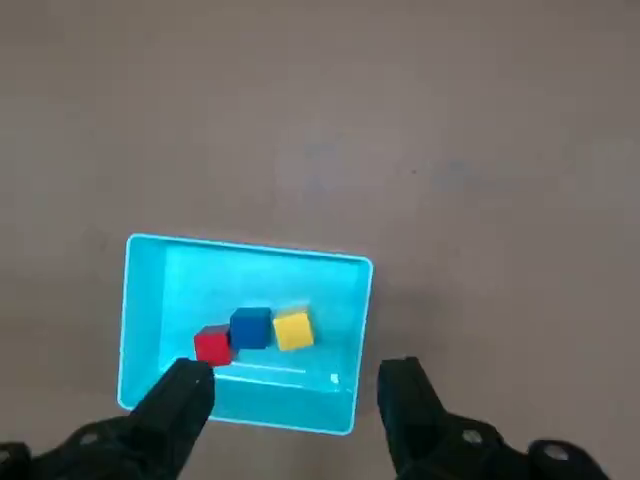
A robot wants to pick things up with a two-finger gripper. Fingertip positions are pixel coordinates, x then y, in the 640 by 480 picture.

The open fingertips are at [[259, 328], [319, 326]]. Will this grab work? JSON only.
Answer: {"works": false, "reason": "blocked"}

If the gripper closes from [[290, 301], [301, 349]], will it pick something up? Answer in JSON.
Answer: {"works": true}

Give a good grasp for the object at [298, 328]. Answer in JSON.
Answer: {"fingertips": [[273, 335], [316, 316]]}

